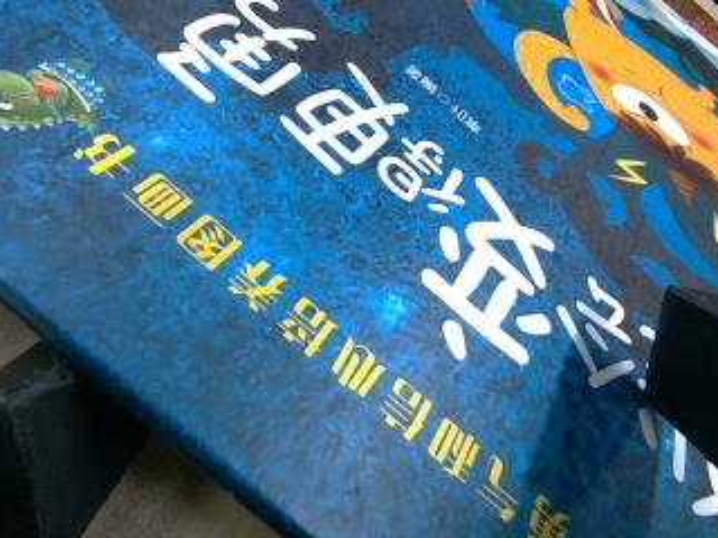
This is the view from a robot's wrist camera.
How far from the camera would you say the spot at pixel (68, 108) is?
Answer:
2.9 in
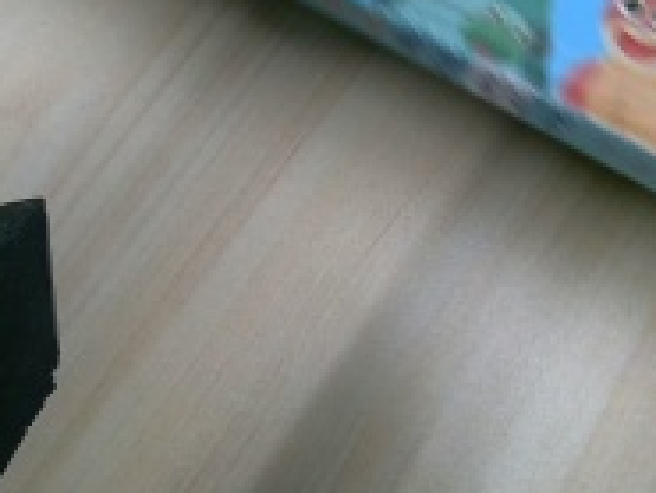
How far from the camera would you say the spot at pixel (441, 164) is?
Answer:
6.5 in
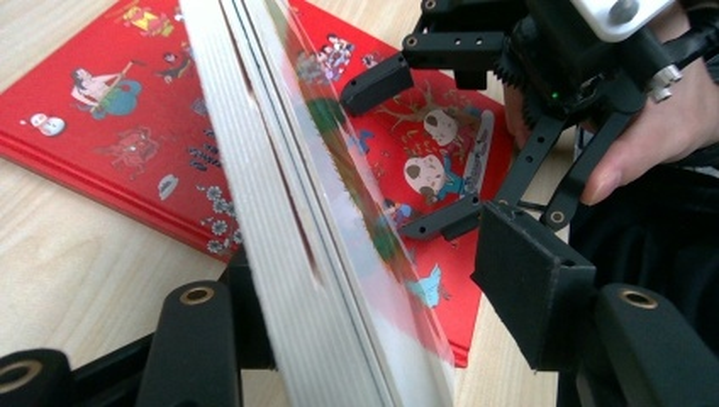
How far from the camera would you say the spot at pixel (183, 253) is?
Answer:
6.6 in
